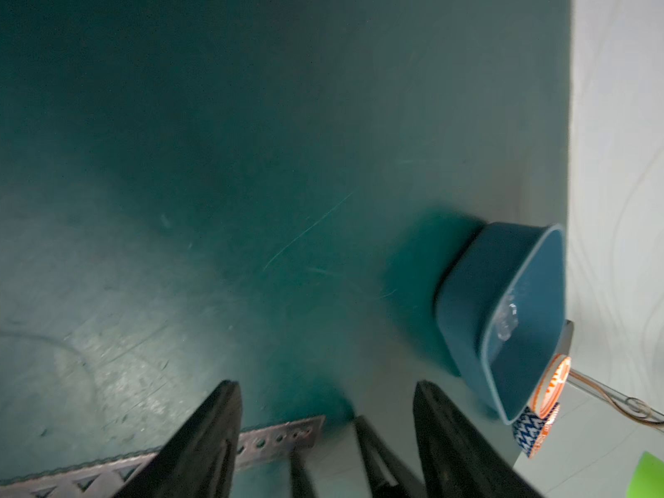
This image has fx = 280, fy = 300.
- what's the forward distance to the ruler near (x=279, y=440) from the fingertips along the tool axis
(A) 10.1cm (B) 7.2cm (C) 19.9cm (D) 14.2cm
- B
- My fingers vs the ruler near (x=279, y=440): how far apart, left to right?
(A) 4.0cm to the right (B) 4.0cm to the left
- B
